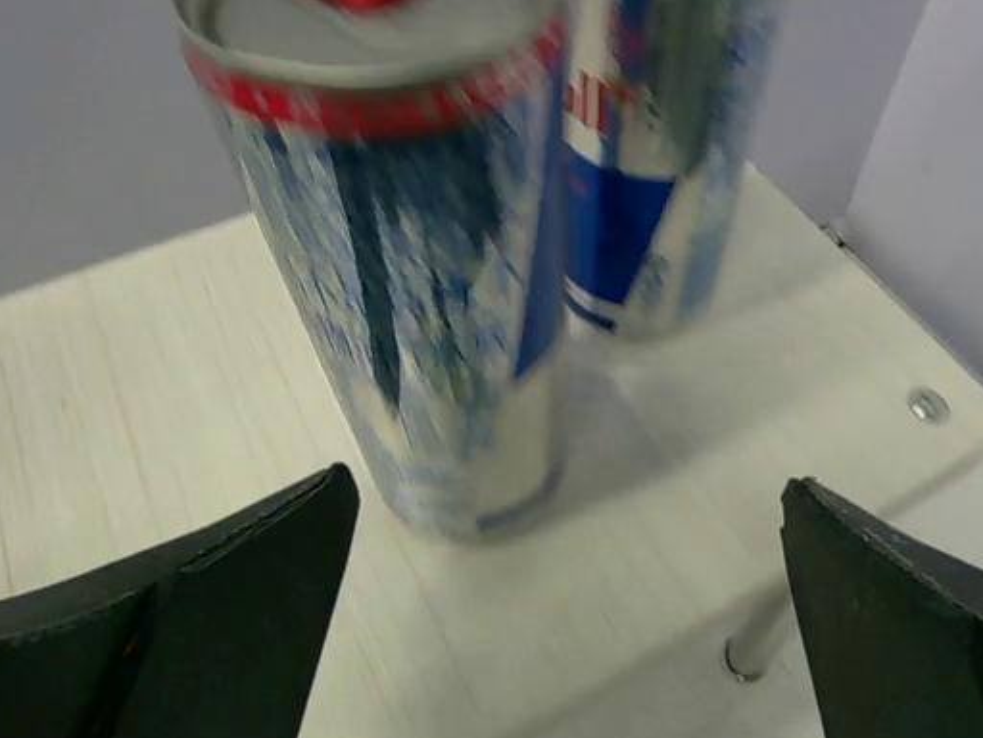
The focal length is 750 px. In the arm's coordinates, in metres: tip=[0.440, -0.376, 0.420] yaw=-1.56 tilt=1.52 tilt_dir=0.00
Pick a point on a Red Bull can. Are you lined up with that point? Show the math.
Red Bull can: pixel (379, 75)
Spot straight below the gripper: (562, 589)
Gap right in the image ≈ -0.023 m
Gap up in the image ≈ 0.005 m
Image right, in the arm's axes = (cos(yaw), sin(yaw)) = (cos(-1.56), sin(-1.56)) = (0.011, -1.000)
Image up, in the arm's axes = (-sin(yaw), cos(yaw)) = (1.000, 0.011)
Move = gap right × image right + gap up × image up = -0.023 × (0.011, -1.000) + 0.005 × (1.000, 0.011) = (0.005, 0.023) m
Goal = tip + move = (0.440, -0.376) + (0.005, 0.023) = (0.445, -0.353) m
Length of the move = √(0.005² + 0.023²) = 0.024 m
Lined up (within 0.02 m)? 0.024 ≥ 0.02, so no
